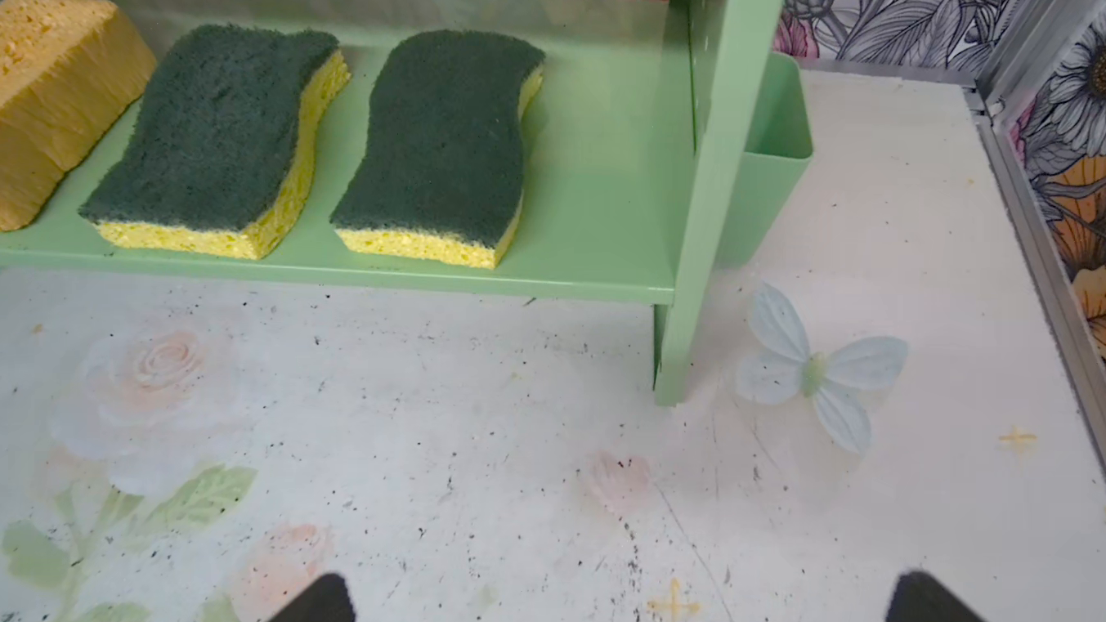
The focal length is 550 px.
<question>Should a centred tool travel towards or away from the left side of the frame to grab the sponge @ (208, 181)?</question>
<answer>towards</answer>
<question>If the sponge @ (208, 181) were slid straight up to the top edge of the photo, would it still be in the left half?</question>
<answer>yes</answer>
